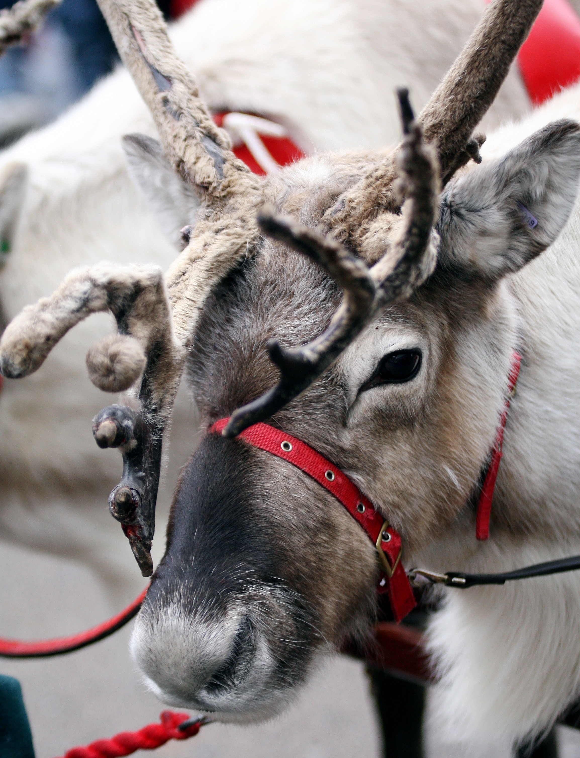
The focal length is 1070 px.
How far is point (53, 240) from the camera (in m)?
0.995
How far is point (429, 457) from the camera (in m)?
0.687
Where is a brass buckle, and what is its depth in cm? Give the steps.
Position in the image: (384, 556)
Opposite edges: (383, 524), (391, 577)
Size in the image = √((391 - 383)² + (577 - 524)²) = 54 px
True size ≈ 3.5 cm
Distance = focal length × true size / size in the image = 1070 × 3.5 / 54 = 69.4 cm
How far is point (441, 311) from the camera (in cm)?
68.3
